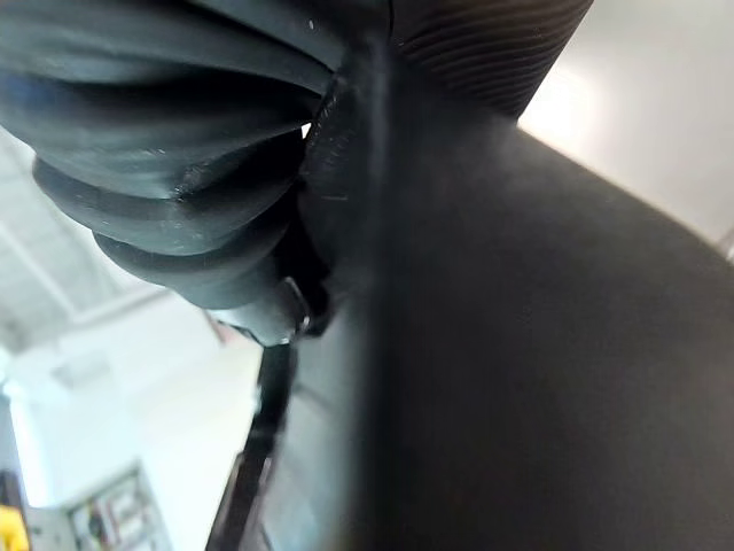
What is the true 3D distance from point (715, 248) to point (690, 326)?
3 cm
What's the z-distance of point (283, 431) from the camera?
7 cm
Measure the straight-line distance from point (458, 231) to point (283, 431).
5 cm
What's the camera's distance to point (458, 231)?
5 cm
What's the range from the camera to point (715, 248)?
7 cm
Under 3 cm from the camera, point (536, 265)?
No
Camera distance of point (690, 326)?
5 cm
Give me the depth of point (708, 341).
5 cm
